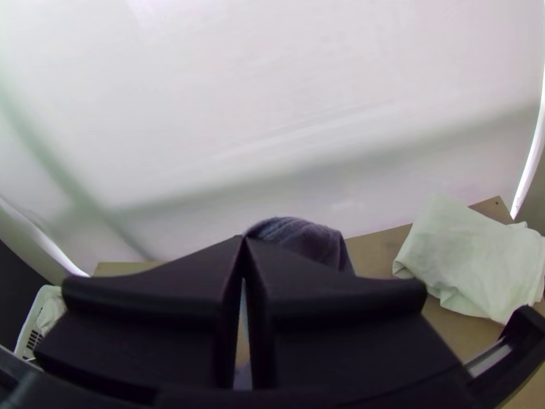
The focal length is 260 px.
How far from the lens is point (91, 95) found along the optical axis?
0.390 m

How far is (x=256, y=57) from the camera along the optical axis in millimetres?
362

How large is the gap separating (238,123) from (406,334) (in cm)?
45.6

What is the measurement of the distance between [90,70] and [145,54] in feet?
0.419

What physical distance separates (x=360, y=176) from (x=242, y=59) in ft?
1.114

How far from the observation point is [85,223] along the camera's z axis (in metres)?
0.699

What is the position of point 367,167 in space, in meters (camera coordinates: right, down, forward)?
(0.203, -0.073, 0.524)

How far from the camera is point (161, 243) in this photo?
74.4cm

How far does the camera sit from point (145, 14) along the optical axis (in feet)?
0.956

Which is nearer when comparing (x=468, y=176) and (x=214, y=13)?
(x=214, y=13)

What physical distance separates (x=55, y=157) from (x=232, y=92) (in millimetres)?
517

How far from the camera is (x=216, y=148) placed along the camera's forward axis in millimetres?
493

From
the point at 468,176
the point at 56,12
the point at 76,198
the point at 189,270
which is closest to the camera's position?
the point at 189,270

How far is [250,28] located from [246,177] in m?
0.304

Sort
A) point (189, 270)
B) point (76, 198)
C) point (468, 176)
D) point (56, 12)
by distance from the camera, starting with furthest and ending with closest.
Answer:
1. point (76, 198)
2. point (468, 176)
3. point (56, 12)
4. point (189, 270)

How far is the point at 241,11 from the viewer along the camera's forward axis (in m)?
0.306

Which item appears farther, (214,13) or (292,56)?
(292,56)

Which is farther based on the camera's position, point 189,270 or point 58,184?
point 58,184

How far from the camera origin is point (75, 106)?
402 millimetres

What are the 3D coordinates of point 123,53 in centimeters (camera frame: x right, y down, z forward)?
(-25.5, -25.6, 33.7)

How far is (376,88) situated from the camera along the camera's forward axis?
39.7cm

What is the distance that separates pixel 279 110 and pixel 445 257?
389mm

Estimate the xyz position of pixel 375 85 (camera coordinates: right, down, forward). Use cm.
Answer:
(18.6, -19.9, 39.4)
